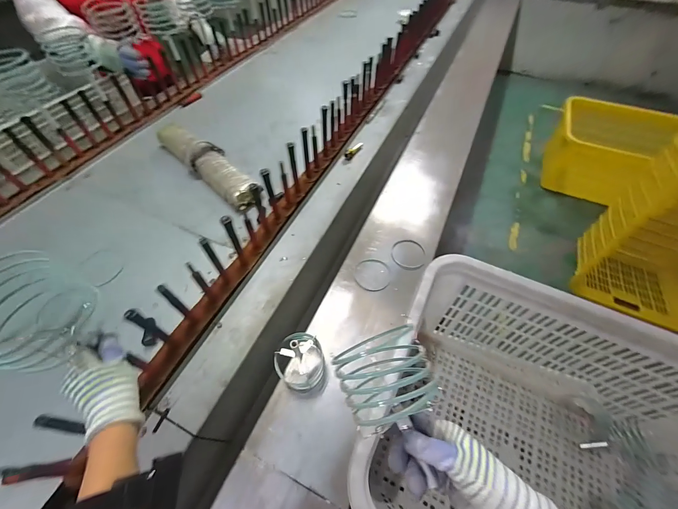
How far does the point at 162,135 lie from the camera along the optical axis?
87.4 cm

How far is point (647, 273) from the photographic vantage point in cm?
133.4

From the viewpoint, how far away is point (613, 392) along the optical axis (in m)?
0.747

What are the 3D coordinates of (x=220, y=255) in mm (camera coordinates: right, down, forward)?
(-281, 1, 678)

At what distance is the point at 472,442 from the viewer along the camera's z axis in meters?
0.308

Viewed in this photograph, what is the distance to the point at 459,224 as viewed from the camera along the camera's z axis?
1807 mm

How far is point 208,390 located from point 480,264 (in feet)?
2.100

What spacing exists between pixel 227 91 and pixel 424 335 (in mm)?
1185

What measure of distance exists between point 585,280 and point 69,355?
1830 millimetres

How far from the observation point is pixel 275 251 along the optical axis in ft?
2.206

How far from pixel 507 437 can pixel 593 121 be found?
70.61 inches

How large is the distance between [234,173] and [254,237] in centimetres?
23.3

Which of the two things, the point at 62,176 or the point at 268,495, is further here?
the point at 62,176

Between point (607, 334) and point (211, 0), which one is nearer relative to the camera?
point (607, 334)

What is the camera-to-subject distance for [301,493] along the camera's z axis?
57.0 centimetres

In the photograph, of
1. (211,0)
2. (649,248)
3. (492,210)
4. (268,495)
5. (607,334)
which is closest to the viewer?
(268,495)

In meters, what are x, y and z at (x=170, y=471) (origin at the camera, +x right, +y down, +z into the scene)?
(-0.203, 0.262, 0.346)

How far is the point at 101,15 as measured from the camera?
75.3 centimetres

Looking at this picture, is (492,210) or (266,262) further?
(492,210)

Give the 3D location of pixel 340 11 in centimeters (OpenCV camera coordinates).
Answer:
(0.8, -130.8, 154.4)

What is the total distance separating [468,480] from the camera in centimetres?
27.9

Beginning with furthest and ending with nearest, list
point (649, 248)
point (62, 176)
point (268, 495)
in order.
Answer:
point (649, 248), point (62, 176), point (268, 495)

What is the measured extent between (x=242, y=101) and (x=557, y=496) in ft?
5.363
